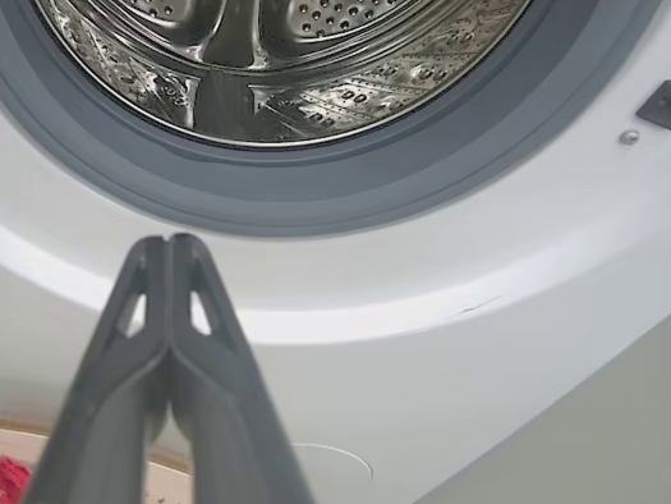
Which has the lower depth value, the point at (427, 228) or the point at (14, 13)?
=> the point at (14, 13)
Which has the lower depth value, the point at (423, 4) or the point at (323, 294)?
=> the point at (323, 294)
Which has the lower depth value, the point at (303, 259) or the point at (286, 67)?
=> the point at (303, 259)
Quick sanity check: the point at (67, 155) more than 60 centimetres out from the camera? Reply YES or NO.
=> NO
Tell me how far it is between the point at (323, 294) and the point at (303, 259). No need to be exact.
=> 3 centimetres
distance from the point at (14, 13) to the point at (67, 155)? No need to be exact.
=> 8 centimetres
